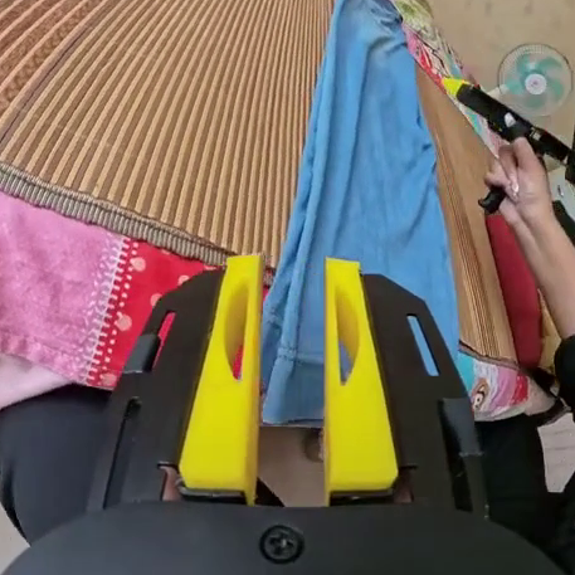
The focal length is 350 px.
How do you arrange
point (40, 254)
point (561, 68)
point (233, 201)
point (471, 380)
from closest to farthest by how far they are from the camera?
point (40, 254)
point (233, 201)
point (471, 380)
point (561, 68)

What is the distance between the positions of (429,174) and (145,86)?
0.472m

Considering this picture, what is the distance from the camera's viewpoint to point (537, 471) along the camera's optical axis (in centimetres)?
58.3

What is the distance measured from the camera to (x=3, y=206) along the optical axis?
16.1cm

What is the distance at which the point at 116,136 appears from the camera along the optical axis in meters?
0.223

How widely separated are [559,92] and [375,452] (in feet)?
6.954

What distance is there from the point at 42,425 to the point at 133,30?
0.332 m

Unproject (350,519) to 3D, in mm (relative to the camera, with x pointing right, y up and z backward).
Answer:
(10, -38, -51)

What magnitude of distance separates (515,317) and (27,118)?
84.6 cm

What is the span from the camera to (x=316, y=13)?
0.519 meters

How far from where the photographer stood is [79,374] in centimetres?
18.9

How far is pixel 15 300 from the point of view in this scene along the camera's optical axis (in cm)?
16.6

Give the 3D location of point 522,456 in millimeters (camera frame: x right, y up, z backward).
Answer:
(501, -369, -616)

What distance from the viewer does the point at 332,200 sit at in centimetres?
35.2

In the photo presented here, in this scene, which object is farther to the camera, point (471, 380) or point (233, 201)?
point (471, 380)

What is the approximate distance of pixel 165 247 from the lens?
223 mm

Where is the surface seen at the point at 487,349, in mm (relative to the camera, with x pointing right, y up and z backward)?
(343, -109, -550)

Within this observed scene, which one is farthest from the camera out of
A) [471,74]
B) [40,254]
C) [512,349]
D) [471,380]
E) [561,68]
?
[471,74]

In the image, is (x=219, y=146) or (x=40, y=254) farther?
(x=219, y=146)

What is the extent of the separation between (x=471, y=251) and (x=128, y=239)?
628 mm

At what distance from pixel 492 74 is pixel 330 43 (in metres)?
1.863

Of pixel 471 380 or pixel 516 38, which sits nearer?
pixel 471 380

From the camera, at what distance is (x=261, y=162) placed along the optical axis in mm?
311
